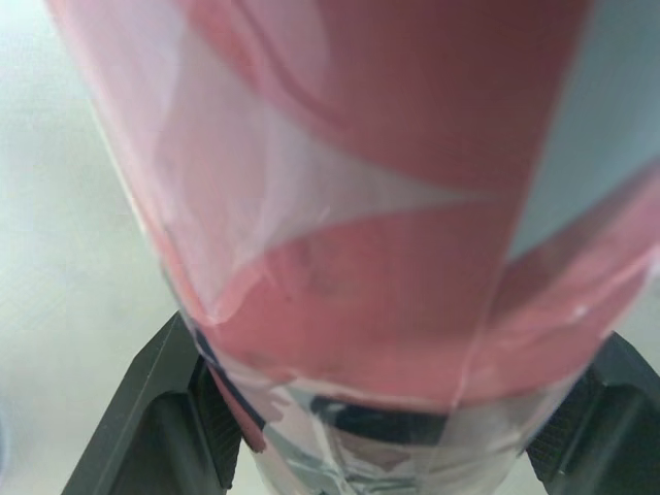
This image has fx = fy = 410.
depth from camera for the spot at x=597, y=428
(A) 3.6 centimeters
(B) 6.0 centimeters
(C) 2.1 centimeters
(D) 10.2 centimeters
B
Could you estimate how far the spot at x=169, y=374 is from the camera?
(A) 1.7 centimeters
(B) 3.2 centimeters
(C) 6.3 centimeters
C
What distance is there between the spot at x=420, y=97 and the spot at x=249, y=42?
(A) 4.9 centimeters
(B) 1.6 centimeters
(C) 0.9 centimeters
(D) 2.8 centimeters
D
Can you estimate how far the spot at x=169, y=374 is from the spot at x=597, y=428?
(A) 6.5 centimeters
(B) 4.1 centimeters
(C) 10.5 centimeters
A
Using depth, how far is the spot at x=198, y=468 from the spot at x=362, y=94?
(A) 29.6 centimeters
(B) 13.9 centimeters
(C) 6.5 centimeters
C
How far is the spot at x=472, y=57 from me, looking through this camera?
(A) 6.5 centimeters
(B) 3.8 centimeters
(C) 2.2 centimeters
A
